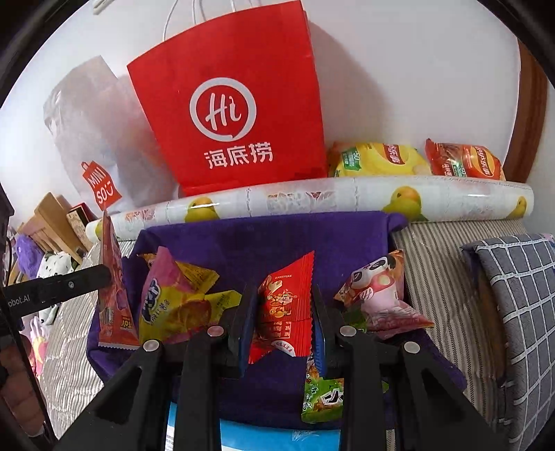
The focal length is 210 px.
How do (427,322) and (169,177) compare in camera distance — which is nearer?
(427,322)

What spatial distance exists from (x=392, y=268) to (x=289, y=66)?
21.5 cm

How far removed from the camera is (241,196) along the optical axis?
245 mm

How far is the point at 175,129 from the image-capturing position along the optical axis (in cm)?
23.2

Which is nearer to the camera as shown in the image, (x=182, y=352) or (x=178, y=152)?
(x=182, y=352)

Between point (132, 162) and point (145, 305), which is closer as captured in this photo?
point (145, 305)

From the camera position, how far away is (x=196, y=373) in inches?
2.14

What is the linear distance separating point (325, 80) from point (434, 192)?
226mm

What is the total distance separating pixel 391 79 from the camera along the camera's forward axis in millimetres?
238

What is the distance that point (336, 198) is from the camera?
227 mm

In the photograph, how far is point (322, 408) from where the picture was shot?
107 mm

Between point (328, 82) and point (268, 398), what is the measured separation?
1.309 feet

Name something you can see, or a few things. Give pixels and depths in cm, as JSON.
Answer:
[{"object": "purple towel", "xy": [260, 236], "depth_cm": 25.2}, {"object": "yellow-pink packet", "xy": [173, 305], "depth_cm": 14.8}, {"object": "panda packet", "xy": [378, 295], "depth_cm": 12.9}, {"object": "red snack packet", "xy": [284, 305], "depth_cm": 10.2}]

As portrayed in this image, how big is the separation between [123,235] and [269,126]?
0.997ft

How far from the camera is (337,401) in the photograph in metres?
0.11

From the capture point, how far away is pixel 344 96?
0.28m

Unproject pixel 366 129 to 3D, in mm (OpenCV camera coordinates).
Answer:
(145, -182, 313)

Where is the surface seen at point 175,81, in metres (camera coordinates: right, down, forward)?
(-0.126, -0.182, 0.180)
